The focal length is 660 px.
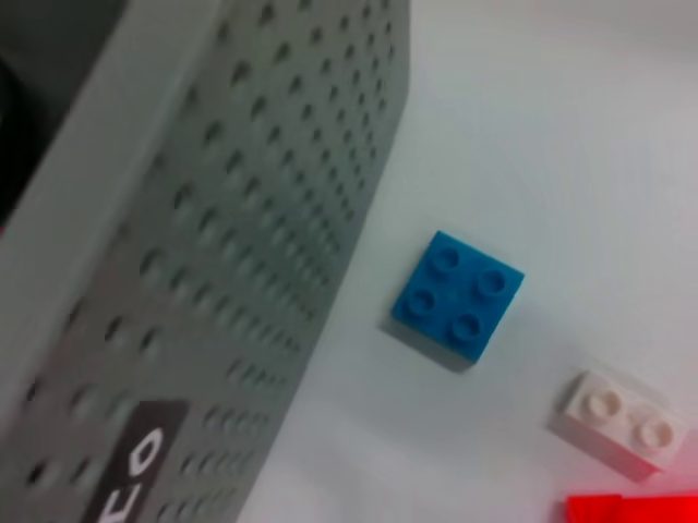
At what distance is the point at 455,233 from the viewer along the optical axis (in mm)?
222

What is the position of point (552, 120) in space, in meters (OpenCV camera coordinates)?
(0.072, -0.050, 0.228)

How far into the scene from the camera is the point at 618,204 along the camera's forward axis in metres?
0.218

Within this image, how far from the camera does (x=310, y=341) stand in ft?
0.650

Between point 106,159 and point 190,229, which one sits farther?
point 190,229

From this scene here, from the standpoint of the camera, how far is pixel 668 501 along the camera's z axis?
182mm

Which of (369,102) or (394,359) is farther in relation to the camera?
(394,359)

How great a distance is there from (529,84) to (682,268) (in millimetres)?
79

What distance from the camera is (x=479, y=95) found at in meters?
0.234

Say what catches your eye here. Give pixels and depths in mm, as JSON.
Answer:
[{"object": "blue block", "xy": [458, 298], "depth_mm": 208}, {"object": "white block", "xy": [617, 421], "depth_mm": 193}, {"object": "black label", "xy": [137, 469], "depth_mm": 114}, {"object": "bin wall", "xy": [218, 274], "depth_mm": 117}]

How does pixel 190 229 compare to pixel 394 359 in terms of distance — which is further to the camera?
pixel 394 359

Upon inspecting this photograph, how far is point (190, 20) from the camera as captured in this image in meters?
0.076

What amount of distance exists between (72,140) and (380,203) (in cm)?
16.1

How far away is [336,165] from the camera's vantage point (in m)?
0.162

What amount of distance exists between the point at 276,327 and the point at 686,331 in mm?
130

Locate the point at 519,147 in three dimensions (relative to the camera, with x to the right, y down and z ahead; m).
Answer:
(0.061, -0.040, 0.227)

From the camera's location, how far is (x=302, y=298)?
0.171m

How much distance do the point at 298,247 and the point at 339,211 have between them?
1.11 inches
